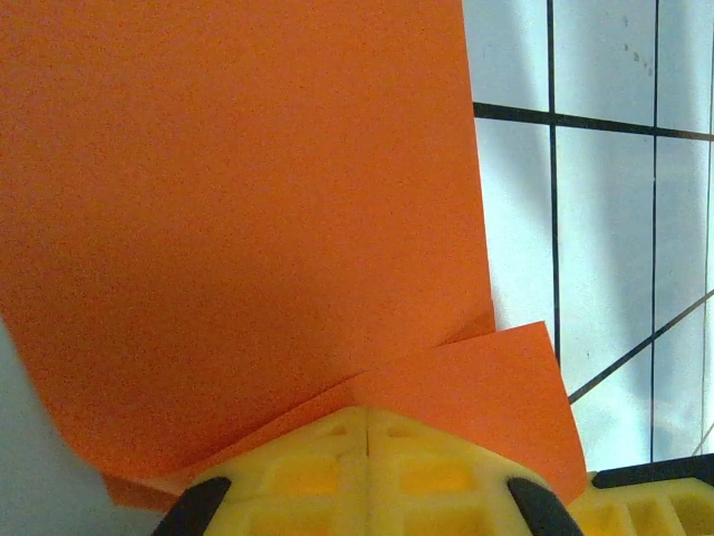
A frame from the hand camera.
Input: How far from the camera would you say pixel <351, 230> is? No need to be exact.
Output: Pixel <351, 230> sits about 9 cm away.
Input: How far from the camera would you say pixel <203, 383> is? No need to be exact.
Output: Pixel <203, 383> sits about 7 cm away.
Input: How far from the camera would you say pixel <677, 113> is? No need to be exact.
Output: Pixel <677, 113> sits about 22 cm away.
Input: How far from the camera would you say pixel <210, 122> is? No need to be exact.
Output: Pixel <210, 122> sits about 7 cm away.
